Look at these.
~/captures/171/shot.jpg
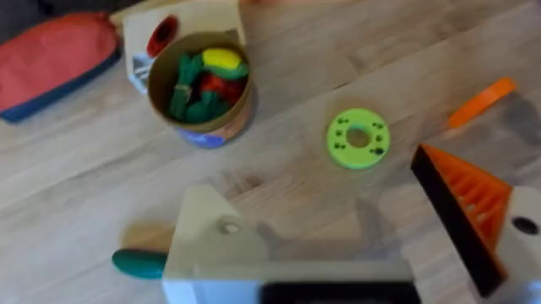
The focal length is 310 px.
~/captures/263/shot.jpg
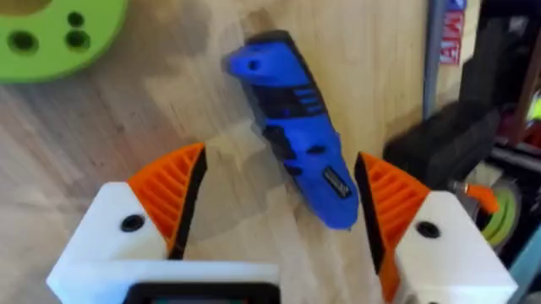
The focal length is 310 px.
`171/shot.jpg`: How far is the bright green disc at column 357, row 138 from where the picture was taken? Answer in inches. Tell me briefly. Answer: 18.9 in.
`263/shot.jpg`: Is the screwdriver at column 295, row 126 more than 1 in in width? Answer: Yes
